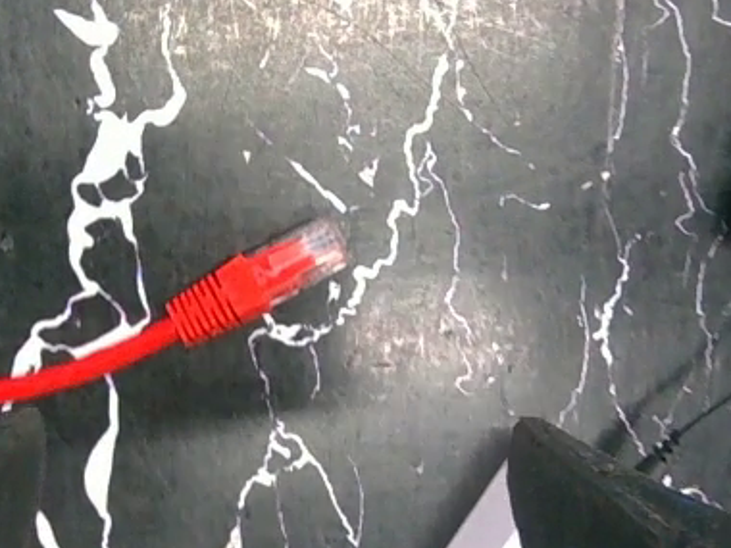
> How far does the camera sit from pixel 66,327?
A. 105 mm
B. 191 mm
B.
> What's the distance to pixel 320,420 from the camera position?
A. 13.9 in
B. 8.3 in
B.
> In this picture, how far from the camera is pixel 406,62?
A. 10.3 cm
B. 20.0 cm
B.
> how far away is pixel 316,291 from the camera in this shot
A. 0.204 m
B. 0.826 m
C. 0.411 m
A.
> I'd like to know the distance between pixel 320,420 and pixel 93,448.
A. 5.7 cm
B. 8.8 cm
A.
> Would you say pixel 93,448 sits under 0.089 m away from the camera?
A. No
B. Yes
A.
